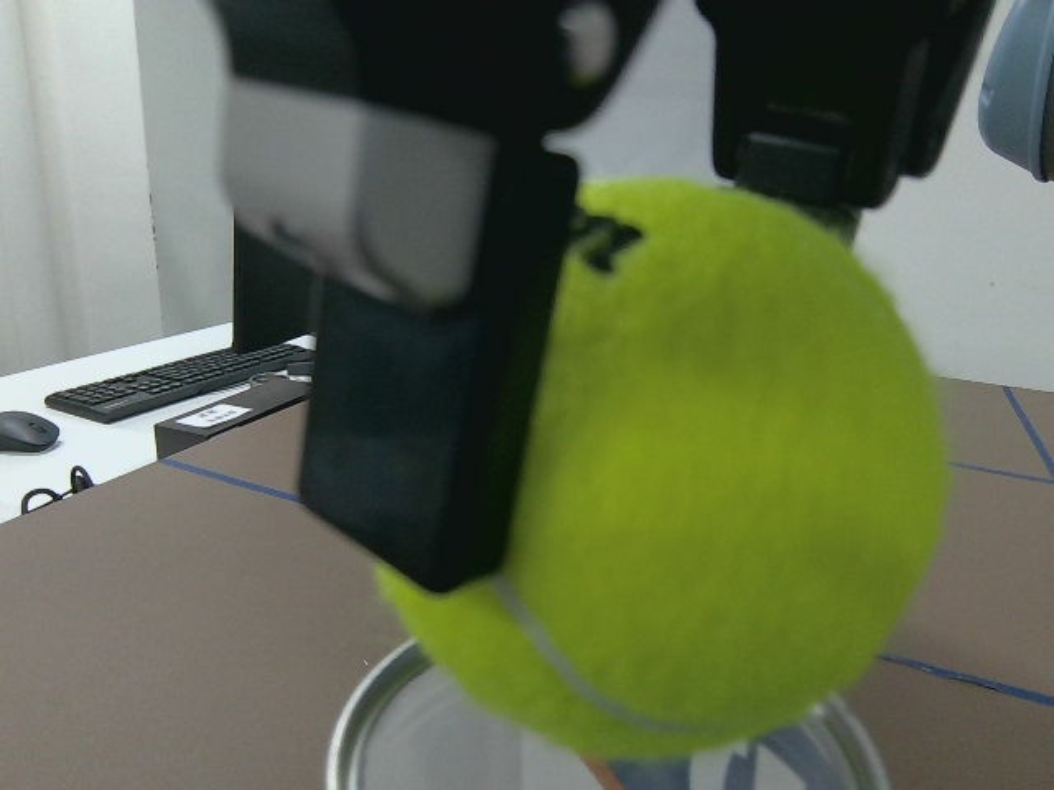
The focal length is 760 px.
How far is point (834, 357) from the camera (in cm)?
7.9
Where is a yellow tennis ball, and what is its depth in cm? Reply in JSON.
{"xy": [730, 509], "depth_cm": 7.5}
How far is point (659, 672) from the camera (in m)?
0.079
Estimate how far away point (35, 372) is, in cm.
125.6
